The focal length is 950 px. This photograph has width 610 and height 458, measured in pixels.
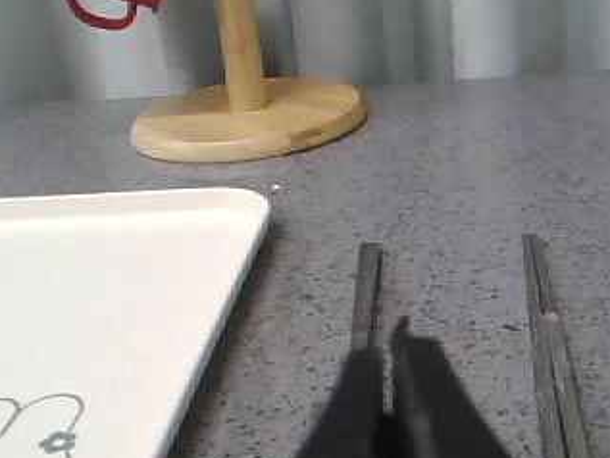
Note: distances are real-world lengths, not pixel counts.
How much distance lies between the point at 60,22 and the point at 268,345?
0.445 meters

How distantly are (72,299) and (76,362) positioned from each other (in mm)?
54

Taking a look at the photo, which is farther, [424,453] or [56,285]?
[56,285]

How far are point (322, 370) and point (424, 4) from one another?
0.395 metres

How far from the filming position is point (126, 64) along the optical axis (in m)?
0.709

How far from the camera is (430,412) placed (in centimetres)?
9.5

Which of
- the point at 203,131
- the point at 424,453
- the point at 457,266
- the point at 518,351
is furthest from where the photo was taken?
the point at 203,131

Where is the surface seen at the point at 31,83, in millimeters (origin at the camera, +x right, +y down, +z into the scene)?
(-208, -112, 739)

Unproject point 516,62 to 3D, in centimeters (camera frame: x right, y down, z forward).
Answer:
(14.9, -11.7, 65.4)

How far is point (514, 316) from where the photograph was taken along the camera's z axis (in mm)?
353

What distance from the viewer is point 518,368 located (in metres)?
0.321

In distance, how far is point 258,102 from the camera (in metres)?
0.602

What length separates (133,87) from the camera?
2.349ft

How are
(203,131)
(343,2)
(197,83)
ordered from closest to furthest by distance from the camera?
(203,131) < (343,2) < (197,83)

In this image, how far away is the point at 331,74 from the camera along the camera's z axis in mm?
680

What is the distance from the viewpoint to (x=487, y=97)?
0.615m

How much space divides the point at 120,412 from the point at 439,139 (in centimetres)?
28.3

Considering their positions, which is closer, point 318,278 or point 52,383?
point 52,383

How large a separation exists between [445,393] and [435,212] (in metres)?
0.354

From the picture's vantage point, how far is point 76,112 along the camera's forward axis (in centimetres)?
68.4

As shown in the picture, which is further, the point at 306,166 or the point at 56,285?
the point at 306,166

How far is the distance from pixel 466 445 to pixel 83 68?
2.221ft

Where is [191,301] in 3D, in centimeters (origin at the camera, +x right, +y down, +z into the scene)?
(-4.6, 2.9, 39.2)
